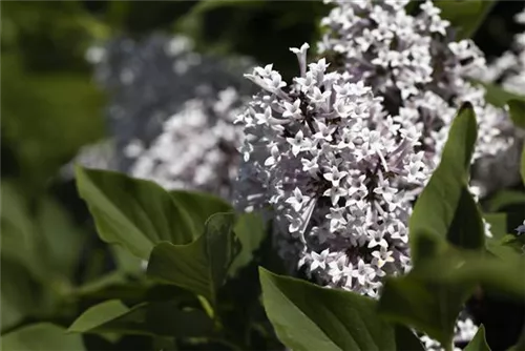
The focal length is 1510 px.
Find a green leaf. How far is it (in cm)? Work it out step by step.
Position in the image: (447, 193)
Opposite edges: (431, 254), (468, 103)
Size in the image = sqrt((468 - 431)^2 + (254 - 103)^2) = 155 px
True size ≈ 6.5 cm
Depth = focal length * true size / size in the image = 1510 * 6.5 / 155 = 63.3 cm
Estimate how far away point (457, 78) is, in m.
0.790
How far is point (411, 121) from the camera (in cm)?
75.8
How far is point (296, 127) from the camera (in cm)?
69.3
